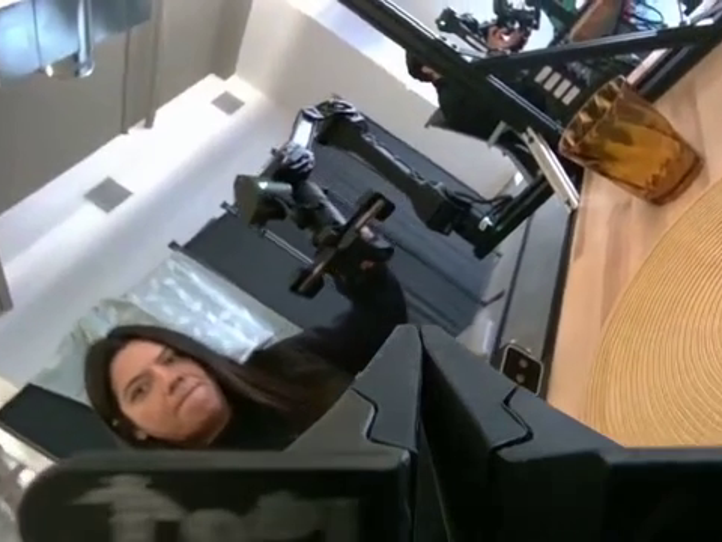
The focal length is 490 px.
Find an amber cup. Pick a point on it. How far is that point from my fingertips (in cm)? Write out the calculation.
Where the fingertips would meet: pixel (428, 351), depth ≈ 10.9 cm
Amber cup: pixel (621, 140), depth ≈ 46.5 cm
Forward = object depth - fingertip depth = 46.5 - 10.9 = 35.6 cm
Right of the fingertips ≈ 21.9 cm
Down from the fingertips ≈ -13.9 cm
Distance = √(forward² + right² + down²) = √(35.6² + 21.9² + (-13.9)²) = 44.0 cm
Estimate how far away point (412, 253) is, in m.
3.427
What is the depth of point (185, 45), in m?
3.542
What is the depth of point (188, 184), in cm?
338.6
